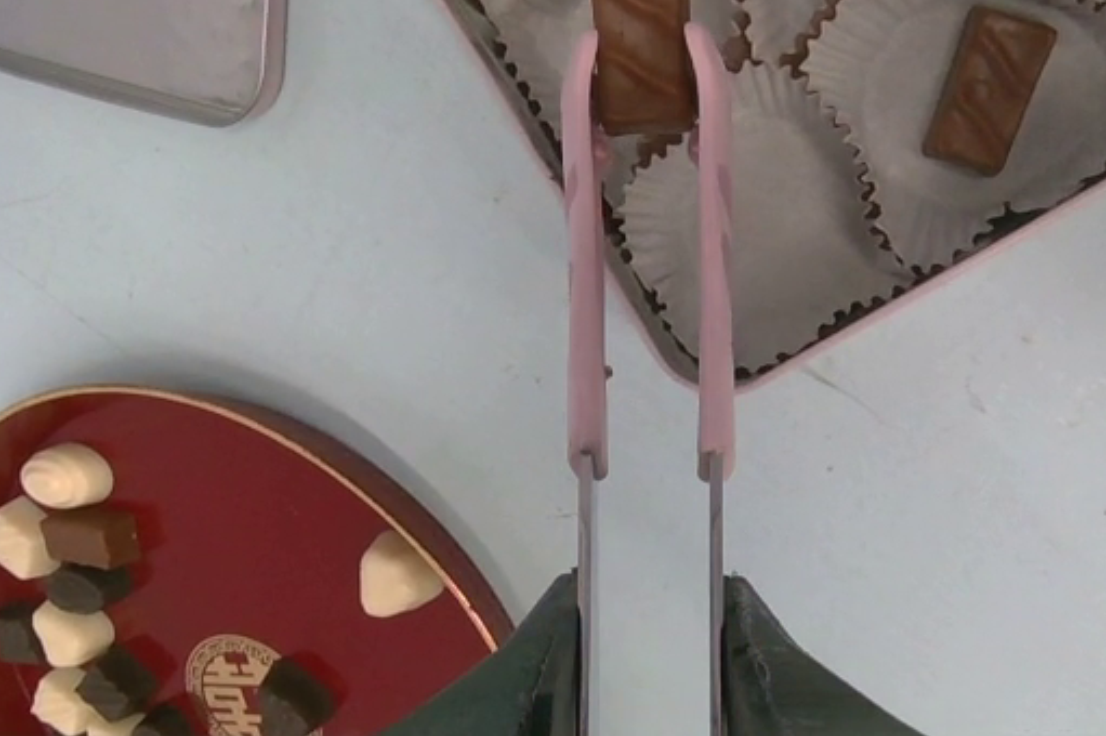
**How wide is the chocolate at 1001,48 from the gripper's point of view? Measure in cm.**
Something like 1.9 cm.

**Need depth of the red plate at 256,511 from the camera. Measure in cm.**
32.8 cm from the camera.

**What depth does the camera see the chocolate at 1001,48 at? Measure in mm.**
It's roughly 194 mm from the lens.

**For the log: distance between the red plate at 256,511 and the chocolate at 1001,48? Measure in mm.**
It comes to 294 mm.

